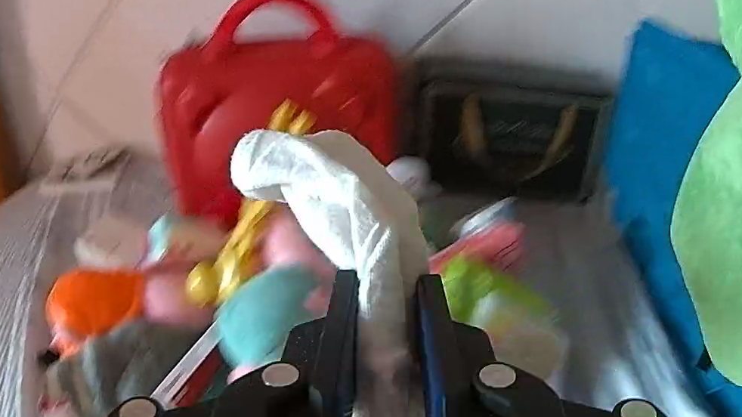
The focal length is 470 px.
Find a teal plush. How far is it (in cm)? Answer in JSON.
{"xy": [257, 316], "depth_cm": 33.0}
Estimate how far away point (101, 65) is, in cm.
64.5
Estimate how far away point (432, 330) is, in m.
0.094
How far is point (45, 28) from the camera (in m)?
0.598
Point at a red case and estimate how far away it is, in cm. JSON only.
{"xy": [219, 88], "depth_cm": 46.7}
